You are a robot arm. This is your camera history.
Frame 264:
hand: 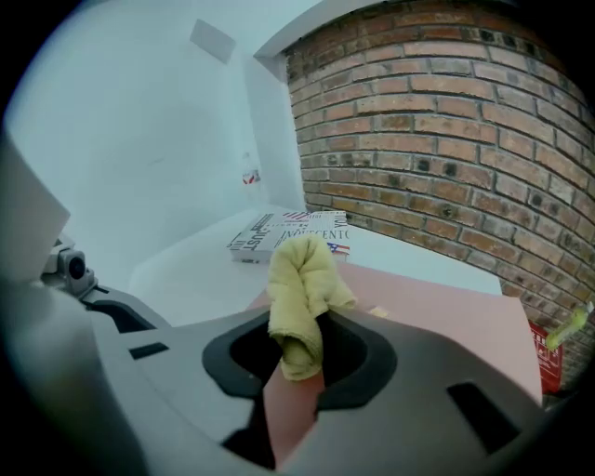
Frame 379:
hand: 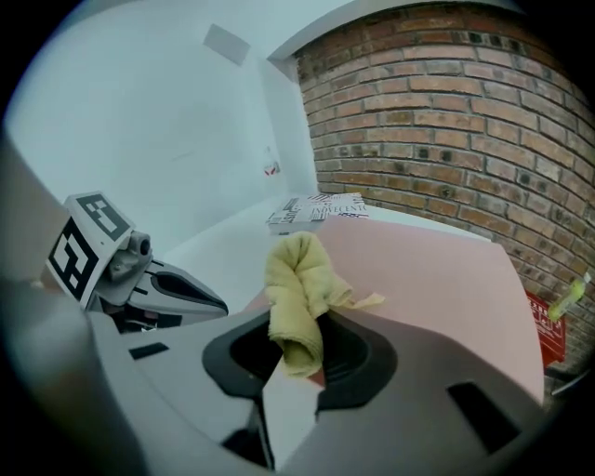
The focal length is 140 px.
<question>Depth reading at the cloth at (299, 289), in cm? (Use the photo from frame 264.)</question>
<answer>9.4cm</answer>
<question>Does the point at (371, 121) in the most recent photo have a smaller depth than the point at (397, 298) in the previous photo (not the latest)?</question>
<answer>No</answer>
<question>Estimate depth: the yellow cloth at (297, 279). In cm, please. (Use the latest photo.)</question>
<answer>10.1cm</answer>
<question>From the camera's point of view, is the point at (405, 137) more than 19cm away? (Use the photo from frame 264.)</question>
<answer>Yes</answer>
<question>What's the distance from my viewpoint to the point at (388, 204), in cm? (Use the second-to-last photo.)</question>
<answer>43.5cm</answer>
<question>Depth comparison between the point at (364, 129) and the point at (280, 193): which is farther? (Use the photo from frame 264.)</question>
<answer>The point at (280, 193)</answer>
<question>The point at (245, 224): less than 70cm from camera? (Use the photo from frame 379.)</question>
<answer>Yes</answer>
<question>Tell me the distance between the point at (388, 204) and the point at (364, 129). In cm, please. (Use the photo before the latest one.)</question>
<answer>26.3cm</answer>
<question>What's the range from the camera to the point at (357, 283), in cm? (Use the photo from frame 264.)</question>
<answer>14.5cm</answer>
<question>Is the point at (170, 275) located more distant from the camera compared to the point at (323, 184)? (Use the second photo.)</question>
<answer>No</answer>
